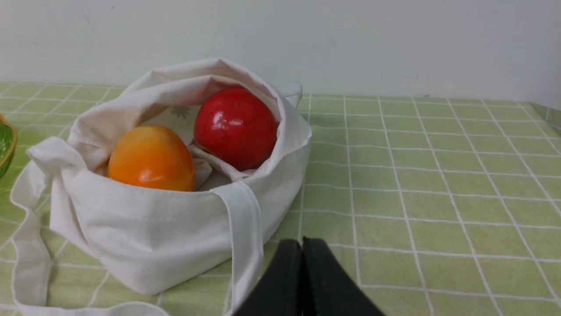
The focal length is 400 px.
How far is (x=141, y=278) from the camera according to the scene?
11.07 inches

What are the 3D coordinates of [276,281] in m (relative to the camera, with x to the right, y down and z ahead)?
(-0.001, 0.027, 0.091)

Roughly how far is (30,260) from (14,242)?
0.067 feet

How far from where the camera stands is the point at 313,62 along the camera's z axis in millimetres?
587

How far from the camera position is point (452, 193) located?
41.2 centimetres

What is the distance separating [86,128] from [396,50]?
16.47 inches

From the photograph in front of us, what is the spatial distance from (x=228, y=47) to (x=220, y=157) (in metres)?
0.257

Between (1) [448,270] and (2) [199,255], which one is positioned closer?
(2) [199,255]

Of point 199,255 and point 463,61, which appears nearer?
point 199,255

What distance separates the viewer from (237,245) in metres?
0.271

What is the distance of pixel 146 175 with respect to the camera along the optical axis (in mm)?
286

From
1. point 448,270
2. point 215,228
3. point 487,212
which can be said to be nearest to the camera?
point 215,228

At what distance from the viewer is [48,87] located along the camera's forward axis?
2.016 ft

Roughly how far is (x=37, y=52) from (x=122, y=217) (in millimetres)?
474

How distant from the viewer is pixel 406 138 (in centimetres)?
50.2

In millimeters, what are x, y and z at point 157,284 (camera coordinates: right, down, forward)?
(-88, 88, 287)

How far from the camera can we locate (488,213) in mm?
389

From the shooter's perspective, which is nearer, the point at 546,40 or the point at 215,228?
the point at 215,228

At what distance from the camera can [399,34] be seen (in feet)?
1.805

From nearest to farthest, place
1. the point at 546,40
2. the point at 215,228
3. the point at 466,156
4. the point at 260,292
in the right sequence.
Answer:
the point at 260,292
the point at 215,228
the point at 466,156
the point at 546,40

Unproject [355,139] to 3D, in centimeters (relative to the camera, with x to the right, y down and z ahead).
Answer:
(9.5, -2.8, 49.8)

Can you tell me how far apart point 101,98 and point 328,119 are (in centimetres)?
33.4

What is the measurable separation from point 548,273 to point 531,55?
350 mm
